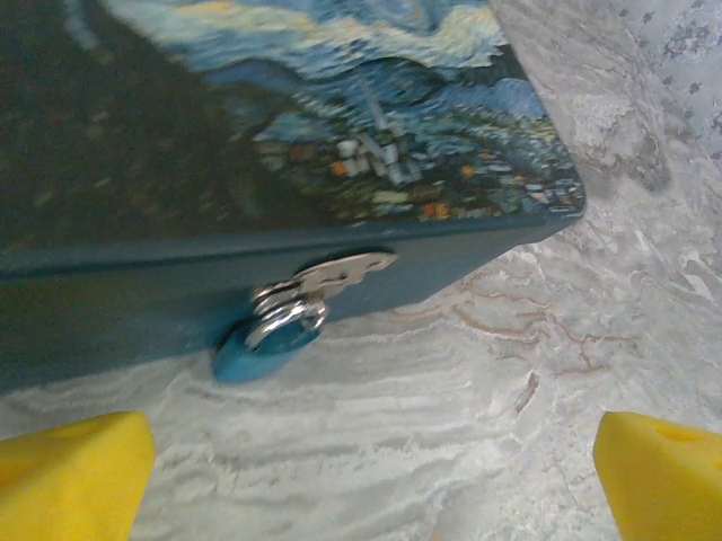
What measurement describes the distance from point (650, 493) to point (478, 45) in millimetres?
120

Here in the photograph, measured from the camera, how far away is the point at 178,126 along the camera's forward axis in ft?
0.222

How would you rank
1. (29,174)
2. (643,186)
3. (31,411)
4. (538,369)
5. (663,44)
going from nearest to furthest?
1. (29,174)
2. (31,411)
3. (538,369)
4. (643,186)
5. (663,44)

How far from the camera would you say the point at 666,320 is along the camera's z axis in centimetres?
28.3

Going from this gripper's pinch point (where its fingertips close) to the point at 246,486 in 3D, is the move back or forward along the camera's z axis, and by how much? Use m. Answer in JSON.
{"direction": "forward", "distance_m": 0.026}

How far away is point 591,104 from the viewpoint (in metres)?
0.375

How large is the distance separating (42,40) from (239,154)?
3.0 cm

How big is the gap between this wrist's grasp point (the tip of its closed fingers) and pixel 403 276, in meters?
0.044

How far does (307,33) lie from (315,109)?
2.1 cm

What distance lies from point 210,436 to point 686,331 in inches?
12.16

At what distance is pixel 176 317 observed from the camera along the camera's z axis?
8.9 cm

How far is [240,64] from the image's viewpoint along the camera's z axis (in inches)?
3.09

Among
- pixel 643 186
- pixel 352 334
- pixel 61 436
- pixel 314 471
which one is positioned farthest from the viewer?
pixel 643 186

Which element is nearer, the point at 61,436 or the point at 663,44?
the point at 61,436

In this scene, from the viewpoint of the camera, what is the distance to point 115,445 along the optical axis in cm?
8.2

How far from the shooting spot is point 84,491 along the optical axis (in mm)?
73

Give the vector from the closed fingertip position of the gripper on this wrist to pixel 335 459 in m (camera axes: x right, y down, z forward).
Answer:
(-0.009, 0.023, 0.042)

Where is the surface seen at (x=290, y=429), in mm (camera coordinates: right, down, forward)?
(-20, 48, 132)

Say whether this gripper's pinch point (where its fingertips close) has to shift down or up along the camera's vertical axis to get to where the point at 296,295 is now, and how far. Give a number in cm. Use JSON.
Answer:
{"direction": "up", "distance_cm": 2.9}

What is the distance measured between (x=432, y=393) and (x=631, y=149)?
13.27 inches

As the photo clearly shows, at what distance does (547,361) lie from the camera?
0.205m

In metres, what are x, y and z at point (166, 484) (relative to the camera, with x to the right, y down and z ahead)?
(-0.048, 0.054, 0.110)

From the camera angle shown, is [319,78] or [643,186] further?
[643,186]

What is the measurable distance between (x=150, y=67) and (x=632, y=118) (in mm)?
467

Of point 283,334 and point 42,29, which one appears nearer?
point 42,29

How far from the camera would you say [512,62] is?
5.38 inches

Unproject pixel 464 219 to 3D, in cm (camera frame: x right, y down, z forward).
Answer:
(2.2, -1.1, 9.4)
